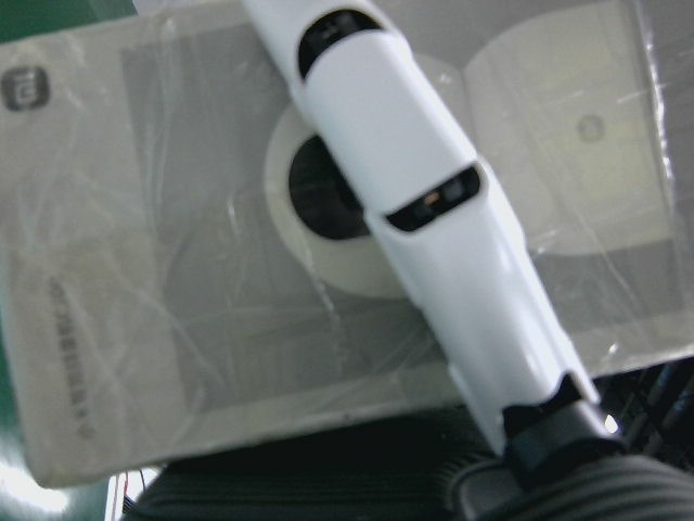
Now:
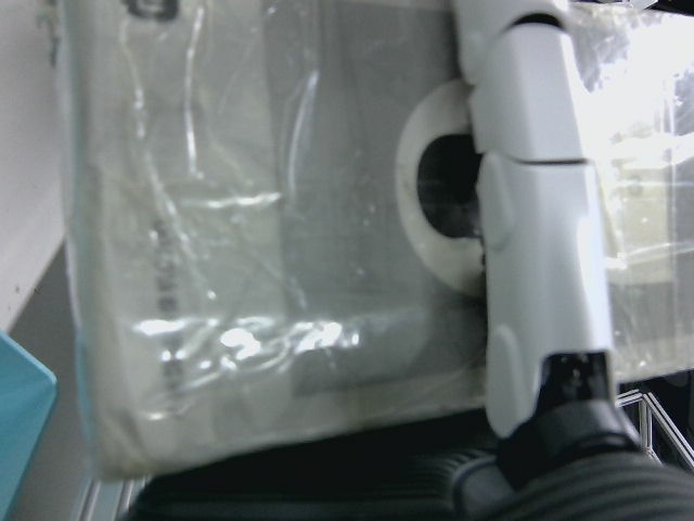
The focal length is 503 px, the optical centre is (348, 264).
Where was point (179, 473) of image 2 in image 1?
on the gripper
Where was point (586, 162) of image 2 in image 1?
moved
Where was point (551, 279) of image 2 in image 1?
moved
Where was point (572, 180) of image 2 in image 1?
moved
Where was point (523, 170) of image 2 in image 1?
moved
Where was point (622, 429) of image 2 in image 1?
on the gripper
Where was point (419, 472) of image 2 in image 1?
on the gripper
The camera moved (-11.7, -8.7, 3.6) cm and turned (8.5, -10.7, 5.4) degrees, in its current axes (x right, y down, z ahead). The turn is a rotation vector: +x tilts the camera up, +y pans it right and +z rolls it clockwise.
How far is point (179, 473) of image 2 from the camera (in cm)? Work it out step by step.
In image 1: it moves with the camera, so can't triangulate
Estimated depth ≈ 9.4 cm
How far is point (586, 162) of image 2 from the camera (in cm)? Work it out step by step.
In image 1: it moved, so can't triangulate
Estimated depth ≈ 9.7 cm
